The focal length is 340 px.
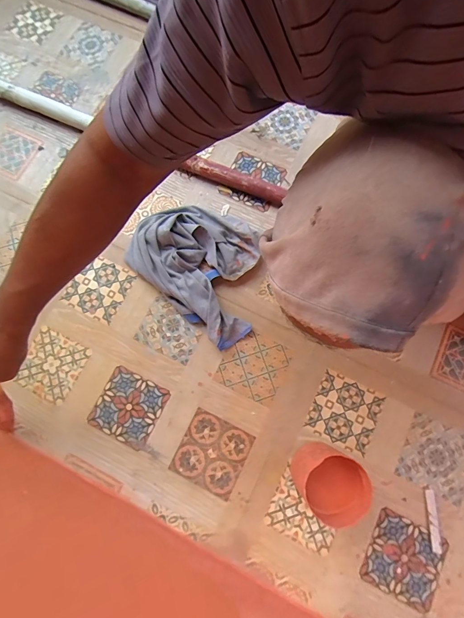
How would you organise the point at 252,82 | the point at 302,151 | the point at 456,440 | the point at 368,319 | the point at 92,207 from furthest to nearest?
the point at 302,151, the point at 456,440, the point at 92,207, the point at 252,82, the point at 368,319

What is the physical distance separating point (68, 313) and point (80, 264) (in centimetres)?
26.6

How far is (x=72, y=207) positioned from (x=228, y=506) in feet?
1.648

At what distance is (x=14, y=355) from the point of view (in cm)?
42.1

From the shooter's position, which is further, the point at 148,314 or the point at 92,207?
the point at 148,314

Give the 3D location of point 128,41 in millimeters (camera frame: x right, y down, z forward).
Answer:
(-248, -641, 786)

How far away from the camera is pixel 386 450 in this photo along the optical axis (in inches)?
22.84

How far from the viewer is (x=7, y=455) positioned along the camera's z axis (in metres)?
0.529

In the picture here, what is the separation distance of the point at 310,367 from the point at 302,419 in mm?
89

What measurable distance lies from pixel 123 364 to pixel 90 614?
13.67 inches

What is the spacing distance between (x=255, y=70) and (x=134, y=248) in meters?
0.448

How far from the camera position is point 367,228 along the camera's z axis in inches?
7.66

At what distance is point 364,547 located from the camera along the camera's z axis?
54.9 centimetres

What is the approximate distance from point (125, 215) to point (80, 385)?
0.353m

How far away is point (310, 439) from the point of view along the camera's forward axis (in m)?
0.582

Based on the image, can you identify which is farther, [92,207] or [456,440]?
[456,440]

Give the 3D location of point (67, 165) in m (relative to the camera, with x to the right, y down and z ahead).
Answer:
(-0.169, -0.148, 0.338)

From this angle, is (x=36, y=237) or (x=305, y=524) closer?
(x=36, y=237)

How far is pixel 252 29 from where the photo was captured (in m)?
0.202

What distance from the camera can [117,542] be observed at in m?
0.531

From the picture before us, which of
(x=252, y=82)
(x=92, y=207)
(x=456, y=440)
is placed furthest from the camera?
(x=456, y=440)

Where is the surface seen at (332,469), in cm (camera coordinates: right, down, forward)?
(13.1, 21.1, 45.5)

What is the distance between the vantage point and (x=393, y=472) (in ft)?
1.879
